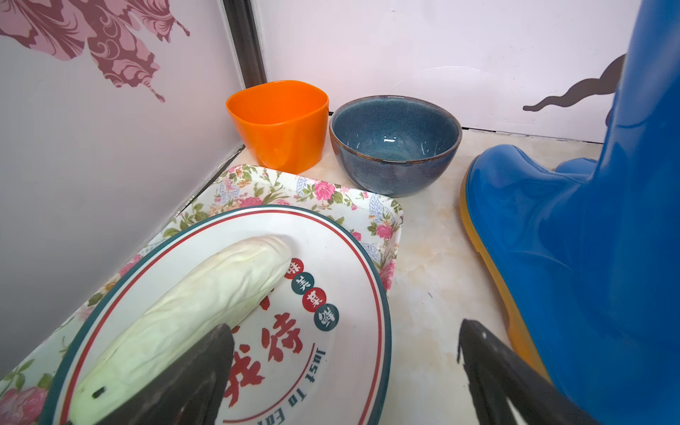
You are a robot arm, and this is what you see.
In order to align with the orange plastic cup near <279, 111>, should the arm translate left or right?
left

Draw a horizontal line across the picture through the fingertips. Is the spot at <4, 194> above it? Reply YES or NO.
YES.

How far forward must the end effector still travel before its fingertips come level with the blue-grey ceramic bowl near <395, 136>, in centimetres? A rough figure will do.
25

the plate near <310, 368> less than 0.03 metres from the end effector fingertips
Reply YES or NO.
NO.

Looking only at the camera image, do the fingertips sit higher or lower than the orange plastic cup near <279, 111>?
Lower.

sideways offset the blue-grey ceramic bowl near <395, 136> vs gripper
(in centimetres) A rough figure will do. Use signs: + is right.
7

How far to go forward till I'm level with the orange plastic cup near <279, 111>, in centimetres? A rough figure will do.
28

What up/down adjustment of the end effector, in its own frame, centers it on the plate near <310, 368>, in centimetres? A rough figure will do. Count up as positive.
-6

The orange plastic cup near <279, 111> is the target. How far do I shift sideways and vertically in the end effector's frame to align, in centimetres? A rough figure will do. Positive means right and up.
[-8, 5]

